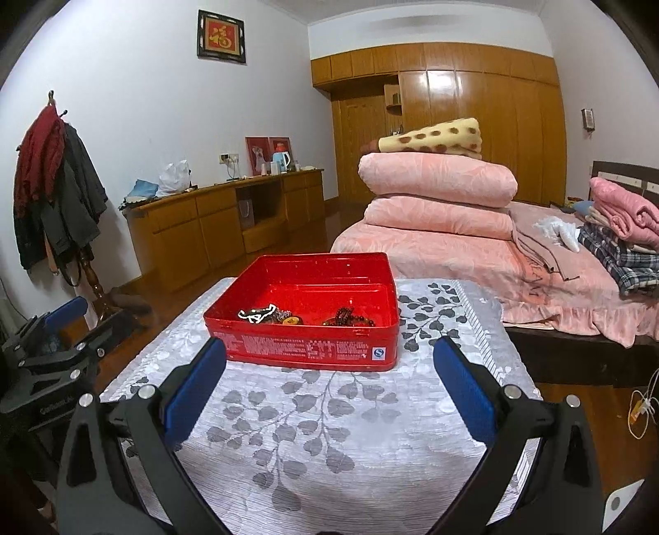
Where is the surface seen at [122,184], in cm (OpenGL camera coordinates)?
(-154.0, 63.6, -131.4)

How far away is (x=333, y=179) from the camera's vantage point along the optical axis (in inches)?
159.58

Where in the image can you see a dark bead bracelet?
(347, 318)

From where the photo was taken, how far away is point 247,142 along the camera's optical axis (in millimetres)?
2359

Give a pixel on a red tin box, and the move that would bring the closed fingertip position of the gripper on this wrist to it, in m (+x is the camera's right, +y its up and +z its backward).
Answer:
(305, 346), offset (-0.030, -0.052, -0.154)

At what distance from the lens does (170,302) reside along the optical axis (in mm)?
1496

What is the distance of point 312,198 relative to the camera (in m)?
2.788

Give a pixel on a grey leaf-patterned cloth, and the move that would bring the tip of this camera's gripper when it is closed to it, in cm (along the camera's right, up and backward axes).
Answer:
[329, 419], offset (-0.2, -11.7, -10.0)

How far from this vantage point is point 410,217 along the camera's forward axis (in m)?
0.946

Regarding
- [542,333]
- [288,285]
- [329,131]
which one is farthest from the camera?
[329,131]

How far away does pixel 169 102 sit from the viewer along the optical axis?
1.452m

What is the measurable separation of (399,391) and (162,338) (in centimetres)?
38.0

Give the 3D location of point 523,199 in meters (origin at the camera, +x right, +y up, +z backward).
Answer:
(2.463, 0.900, -2.451)

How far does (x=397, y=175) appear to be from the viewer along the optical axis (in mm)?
914

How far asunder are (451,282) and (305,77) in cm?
383.4

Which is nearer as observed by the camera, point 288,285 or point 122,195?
point 288,285

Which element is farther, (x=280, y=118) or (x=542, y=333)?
(x=280, y=118)

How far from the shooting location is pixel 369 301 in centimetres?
43.9

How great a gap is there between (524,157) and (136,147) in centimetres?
404.1

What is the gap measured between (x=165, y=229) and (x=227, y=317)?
1381 mm
